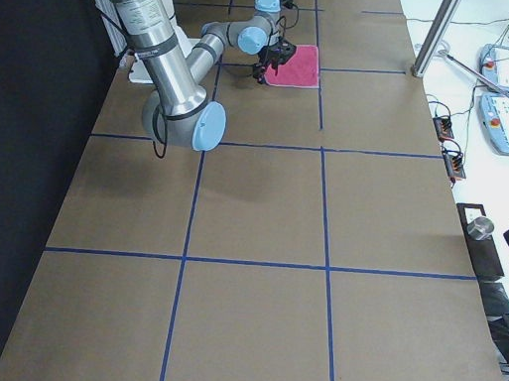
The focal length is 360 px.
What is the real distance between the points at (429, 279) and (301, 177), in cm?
45.8
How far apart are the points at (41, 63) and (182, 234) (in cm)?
66.0
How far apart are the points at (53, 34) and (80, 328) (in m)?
0.86
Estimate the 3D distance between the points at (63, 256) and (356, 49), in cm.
132.2
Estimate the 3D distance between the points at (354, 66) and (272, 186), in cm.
65.3
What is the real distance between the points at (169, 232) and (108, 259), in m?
0.18
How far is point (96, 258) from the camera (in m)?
1.02
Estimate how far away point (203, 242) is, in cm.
104.7
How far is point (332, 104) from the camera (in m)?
1.36
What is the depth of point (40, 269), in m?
1.00
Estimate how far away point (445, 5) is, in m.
1.19
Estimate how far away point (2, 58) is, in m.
0.92
